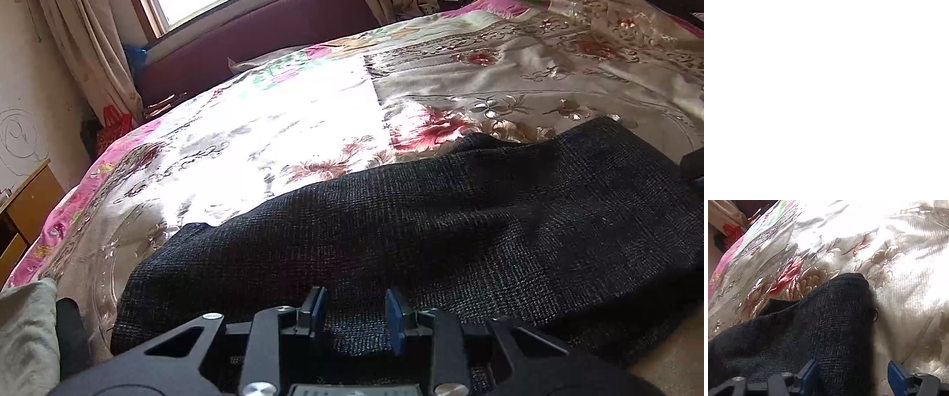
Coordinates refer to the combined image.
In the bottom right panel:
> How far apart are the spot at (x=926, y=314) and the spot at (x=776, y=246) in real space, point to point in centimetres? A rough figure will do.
47
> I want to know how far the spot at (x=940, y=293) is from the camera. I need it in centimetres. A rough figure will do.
15
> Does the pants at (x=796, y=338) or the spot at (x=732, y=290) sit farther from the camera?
spot at (x=732, y=290)
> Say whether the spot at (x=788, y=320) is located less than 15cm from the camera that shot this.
nope
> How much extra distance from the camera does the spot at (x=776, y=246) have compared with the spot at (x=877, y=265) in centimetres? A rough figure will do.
31
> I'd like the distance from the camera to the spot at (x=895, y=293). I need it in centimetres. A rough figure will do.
19
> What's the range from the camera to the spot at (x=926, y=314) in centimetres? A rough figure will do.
15
